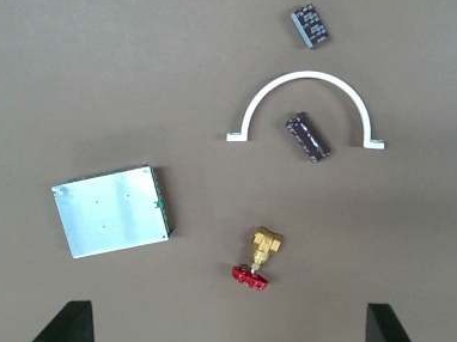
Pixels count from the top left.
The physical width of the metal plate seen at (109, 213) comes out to 13.0cm.
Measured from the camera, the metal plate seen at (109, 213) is 58.7cm away.
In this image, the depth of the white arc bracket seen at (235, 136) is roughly 58.0cm.
